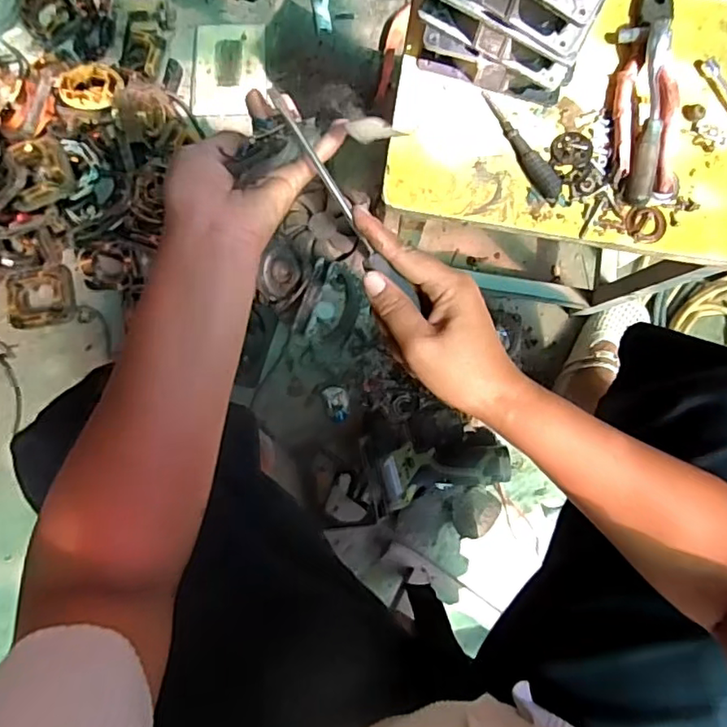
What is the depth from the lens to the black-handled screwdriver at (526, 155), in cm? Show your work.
Edges: (481, 93), (561, 193)
Physical span across the line of sight ≈ 10.3 cm
Span in pixels = √((561 − 481)² + (193 − 93)²) = 128 px
Focal length ≈ 570 px
Distance = focal length × physical span ÷ span in pixels = 570 × 10.3 ÷ 128 = 45.9 cm
